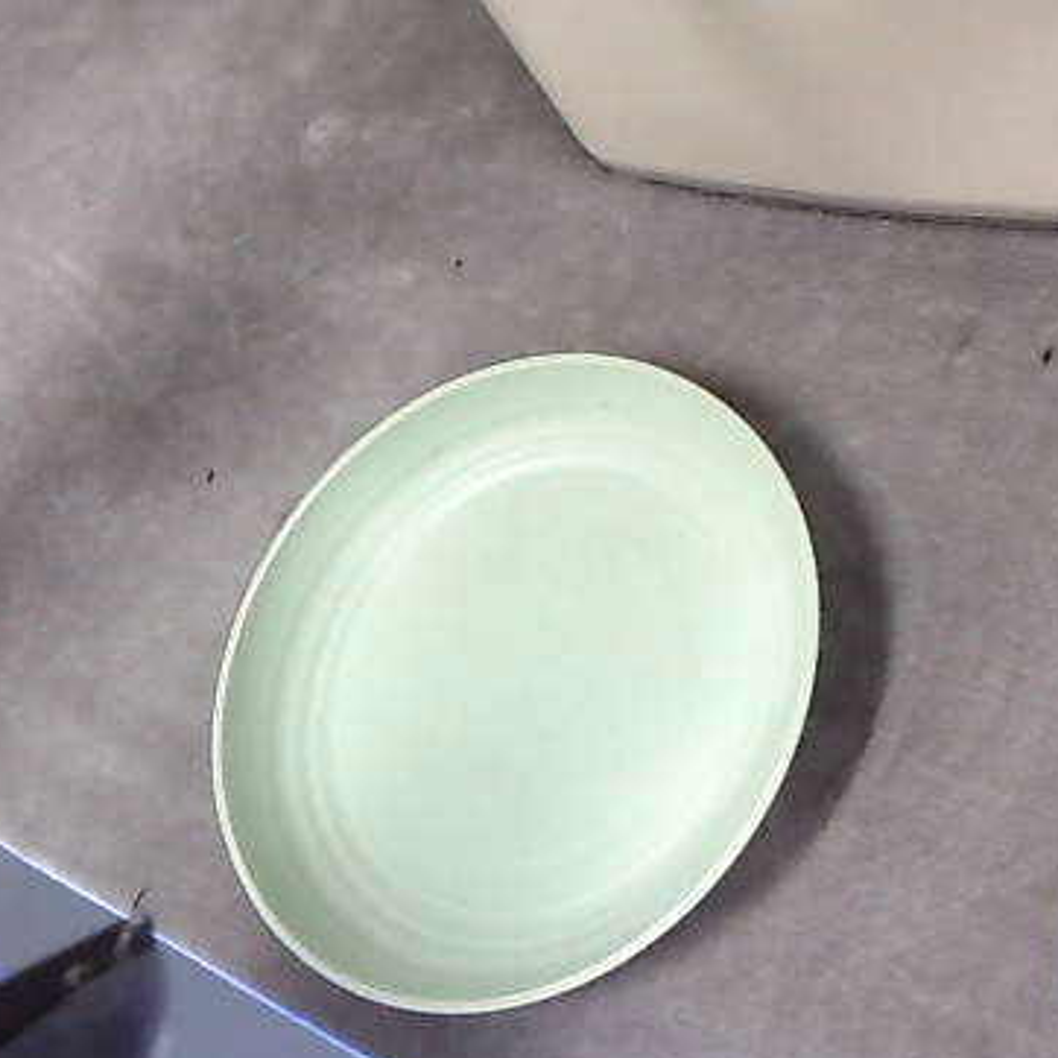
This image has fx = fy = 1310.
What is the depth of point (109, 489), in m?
0.52
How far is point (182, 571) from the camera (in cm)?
48.4
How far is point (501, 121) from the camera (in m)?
0.49
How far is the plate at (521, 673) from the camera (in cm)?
37.1
